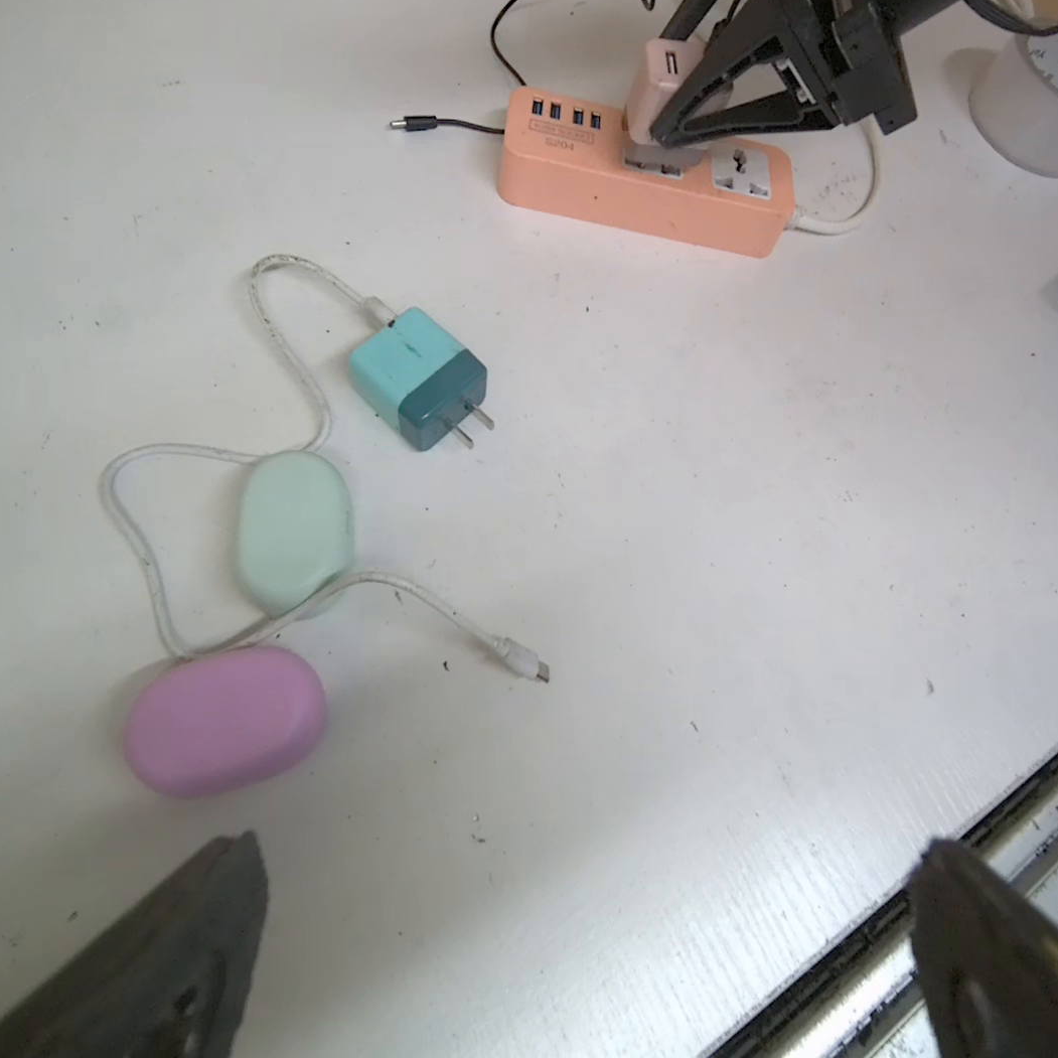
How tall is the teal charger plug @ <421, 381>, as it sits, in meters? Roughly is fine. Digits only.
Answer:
0.03
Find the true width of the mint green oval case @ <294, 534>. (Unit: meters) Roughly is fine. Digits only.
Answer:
0.04
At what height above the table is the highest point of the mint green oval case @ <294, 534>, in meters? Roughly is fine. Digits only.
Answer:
0.02
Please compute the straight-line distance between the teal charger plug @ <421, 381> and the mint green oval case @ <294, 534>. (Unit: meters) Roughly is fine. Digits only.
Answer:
0.08
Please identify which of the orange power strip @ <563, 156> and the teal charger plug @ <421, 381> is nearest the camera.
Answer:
teal charger plug
